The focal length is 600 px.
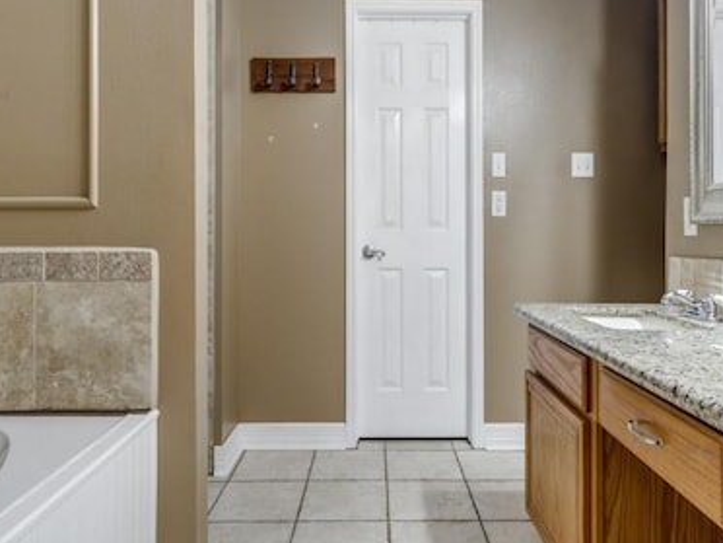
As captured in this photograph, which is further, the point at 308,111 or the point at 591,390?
the point at 308,111

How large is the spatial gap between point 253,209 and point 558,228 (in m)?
1.42

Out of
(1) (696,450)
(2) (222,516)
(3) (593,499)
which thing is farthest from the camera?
(2) (222,516)

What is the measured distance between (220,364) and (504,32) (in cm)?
197

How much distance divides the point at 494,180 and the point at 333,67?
0.91 m

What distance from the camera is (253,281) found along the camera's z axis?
9.26 feet

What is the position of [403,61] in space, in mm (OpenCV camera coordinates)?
(203, -1011, 2803)

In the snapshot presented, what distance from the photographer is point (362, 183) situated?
2860mm

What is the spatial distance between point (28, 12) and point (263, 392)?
1850 millimetres

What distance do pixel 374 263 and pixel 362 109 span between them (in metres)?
0.74

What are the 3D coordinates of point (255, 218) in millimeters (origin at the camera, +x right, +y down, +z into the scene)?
(-484, -252, 2797)

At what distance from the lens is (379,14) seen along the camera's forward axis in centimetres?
275

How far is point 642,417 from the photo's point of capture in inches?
44.4

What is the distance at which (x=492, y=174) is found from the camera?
277 centimetres

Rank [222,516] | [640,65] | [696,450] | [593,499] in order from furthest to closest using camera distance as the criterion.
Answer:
[640,65]
[222,516]
[593,499]
[696,450]

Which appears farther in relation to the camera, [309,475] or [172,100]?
[309,475]

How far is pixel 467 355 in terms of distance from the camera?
2.90 meters

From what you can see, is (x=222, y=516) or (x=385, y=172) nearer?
(x=222, y=516)

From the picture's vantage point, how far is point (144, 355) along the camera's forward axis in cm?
161

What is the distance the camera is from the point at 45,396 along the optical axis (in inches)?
63.2

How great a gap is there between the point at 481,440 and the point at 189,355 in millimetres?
1675

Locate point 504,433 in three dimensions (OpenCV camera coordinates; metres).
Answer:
(0.67, 0.74, 2.86)

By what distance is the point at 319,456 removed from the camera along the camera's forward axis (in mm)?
2804
